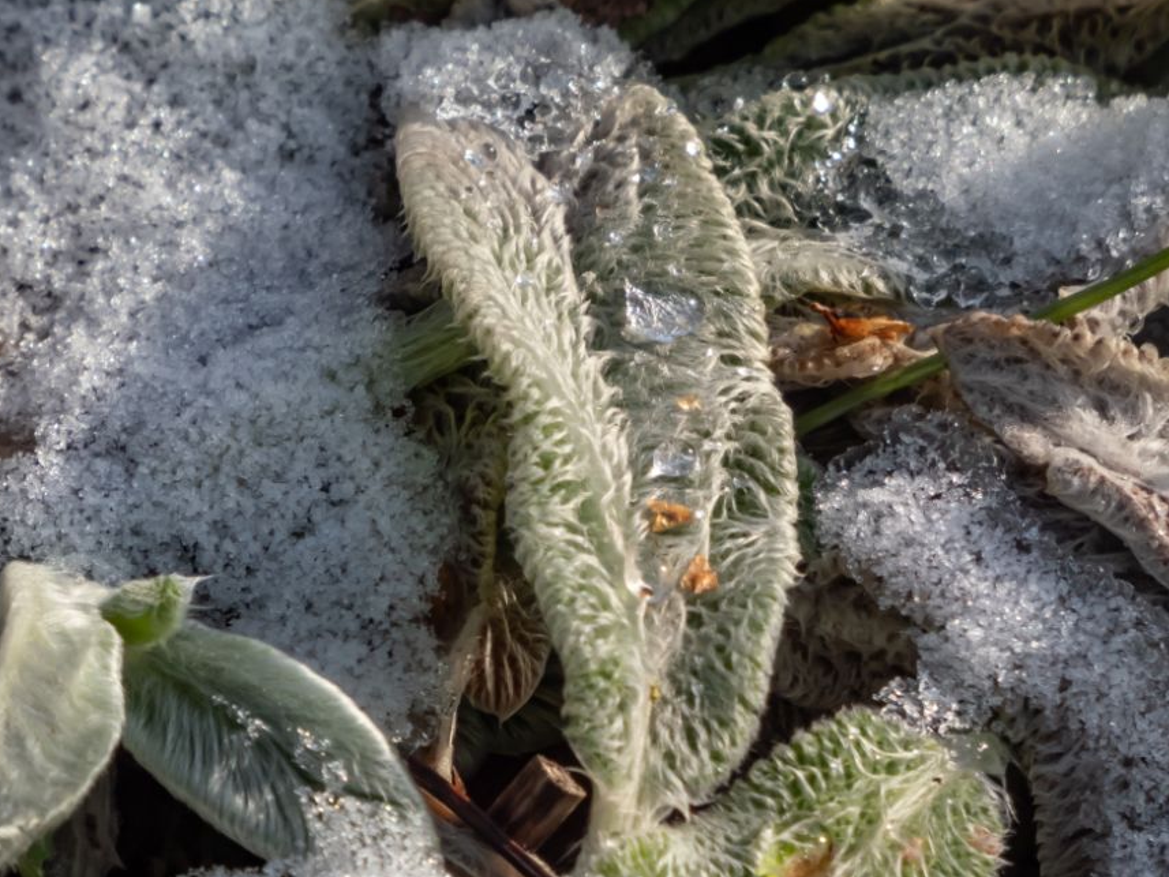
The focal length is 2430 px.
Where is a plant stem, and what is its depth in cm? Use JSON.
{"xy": [1101, 287], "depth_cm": 19.0}
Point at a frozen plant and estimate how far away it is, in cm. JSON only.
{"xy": [138, 701], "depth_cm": 16.7}
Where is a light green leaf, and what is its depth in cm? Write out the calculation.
Position in the image: (629, 434)
Endpoints: (589, 132), (700, 794)
Size in pixels = √((700 − 589)² + (794 − 132)²) = 671 px
Actual size ≈ 4.8 cm
Distance from the camera = focal length × actual size ÷ size in pixels = 2430 × 4.8 ÷ 671 = 17.4 cm
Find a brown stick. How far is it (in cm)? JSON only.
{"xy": [483, 825], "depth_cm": 17.8}
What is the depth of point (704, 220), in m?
0.188
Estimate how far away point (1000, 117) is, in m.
0.207
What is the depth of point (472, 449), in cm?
18.5
